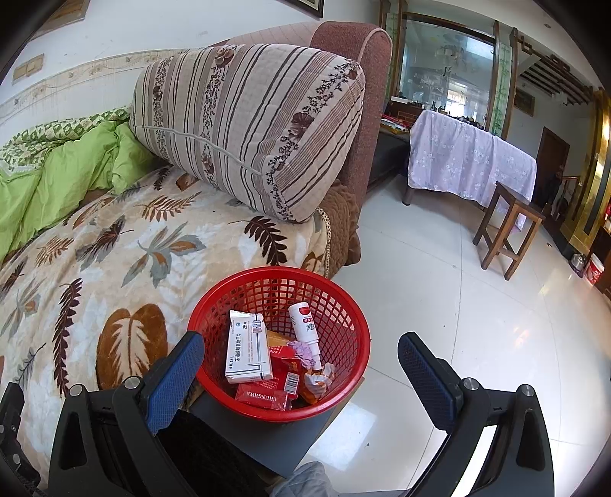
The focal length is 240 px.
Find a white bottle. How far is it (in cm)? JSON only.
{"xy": [304, 325], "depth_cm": 31.5}
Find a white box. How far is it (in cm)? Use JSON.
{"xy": [246, 352], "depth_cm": 26.5}
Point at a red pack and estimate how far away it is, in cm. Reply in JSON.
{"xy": [264, 396], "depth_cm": 21.7}
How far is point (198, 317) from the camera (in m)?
0.252
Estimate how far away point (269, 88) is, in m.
0.301
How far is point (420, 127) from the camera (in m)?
1.261
